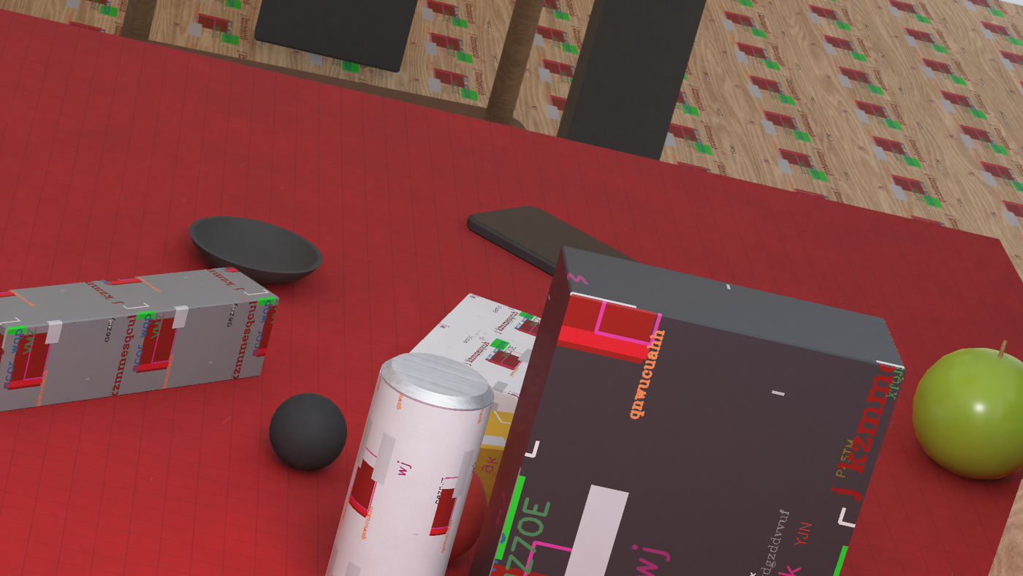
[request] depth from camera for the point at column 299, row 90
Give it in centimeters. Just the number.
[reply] 223
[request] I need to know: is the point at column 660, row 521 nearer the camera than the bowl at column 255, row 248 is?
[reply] Yes
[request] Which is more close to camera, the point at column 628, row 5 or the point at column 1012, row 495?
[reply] point at column 1012, row 495
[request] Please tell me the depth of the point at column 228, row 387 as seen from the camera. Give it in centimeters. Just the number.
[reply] 173
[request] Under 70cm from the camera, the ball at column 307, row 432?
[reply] No
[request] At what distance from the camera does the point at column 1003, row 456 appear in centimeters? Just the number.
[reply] 185
